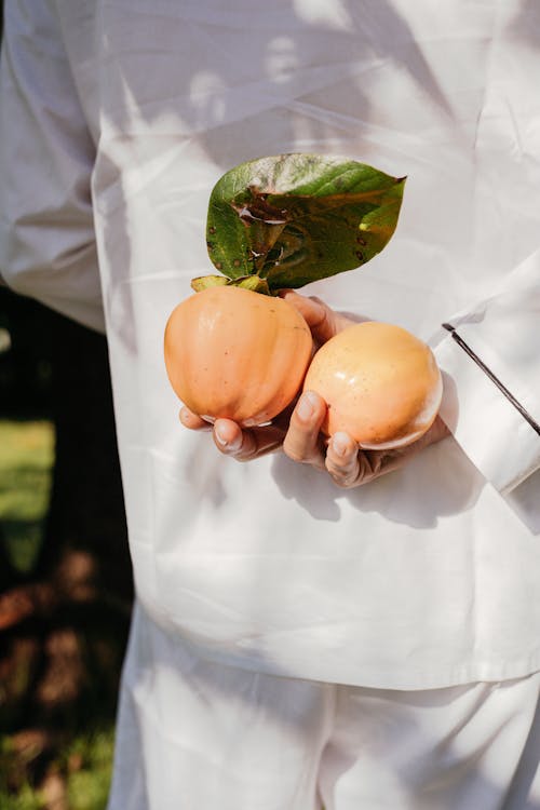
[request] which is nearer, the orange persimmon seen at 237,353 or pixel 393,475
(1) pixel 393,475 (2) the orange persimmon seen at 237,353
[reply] (2) the orange persimmon seen at 237,353
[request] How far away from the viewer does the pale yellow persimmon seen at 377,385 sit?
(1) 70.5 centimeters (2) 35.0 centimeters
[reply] (1) 70.5 centimeters
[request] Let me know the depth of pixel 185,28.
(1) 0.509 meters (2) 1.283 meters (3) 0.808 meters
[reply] (3) 0.808 meters
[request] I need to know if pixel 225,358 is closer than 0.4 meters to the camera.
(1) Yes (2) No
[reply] (2) No
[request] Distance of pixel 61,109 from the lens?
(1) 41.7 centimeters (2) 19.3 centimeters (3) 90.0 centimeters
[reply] (3) 90.0 centimeters
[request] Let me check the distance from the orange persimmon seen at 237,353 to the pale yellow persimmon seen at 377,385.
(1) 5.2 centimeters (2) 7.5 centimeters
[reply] (2) 7.5 centimeters
